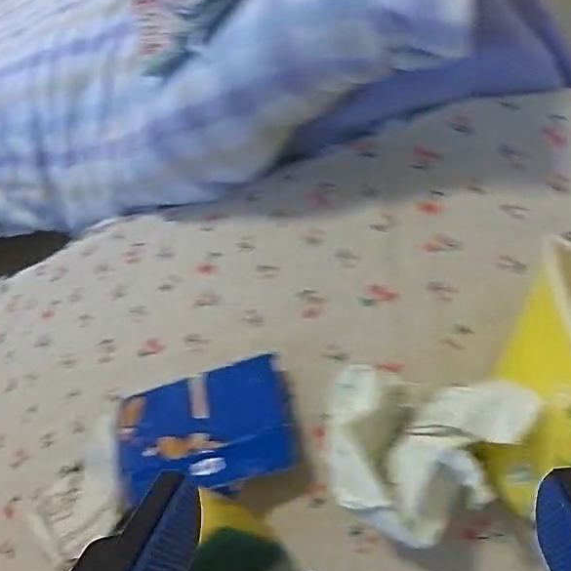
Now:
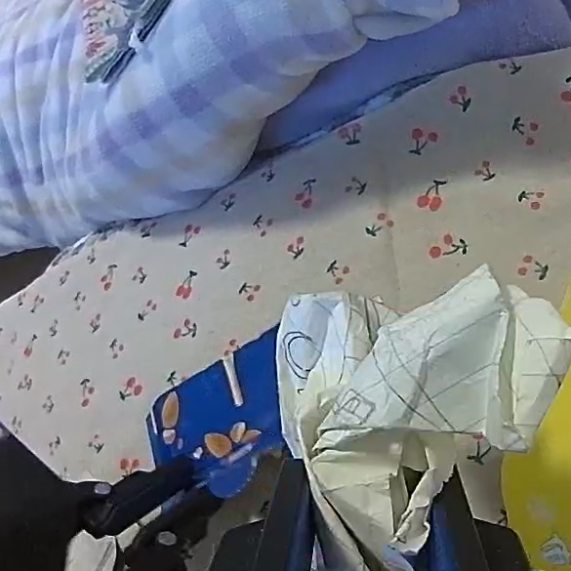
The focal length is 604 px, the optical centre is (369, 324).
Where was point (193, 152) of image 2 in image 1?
[232, 149]
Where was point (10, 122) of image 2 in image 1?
[46, 107]
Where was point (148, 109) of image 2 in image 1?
[199, 107]
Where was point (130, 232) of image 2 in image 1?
[156, 217]
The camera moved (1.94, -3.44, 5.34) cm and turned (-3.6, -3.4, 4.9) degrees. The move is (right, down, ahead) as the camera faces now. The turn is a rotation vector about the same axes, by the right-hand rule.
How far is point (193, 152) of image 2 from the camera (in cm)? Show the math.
In image 1: (232, 149)
Lens distortion: too large to triangulate
Depth by eye ≈ 30.1 cm
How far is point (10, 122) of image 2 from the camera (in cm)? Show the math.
In image 1: (46, 107)
Lens distortion: too large to triangulate
Depth by eye ≈ 43.6 cm
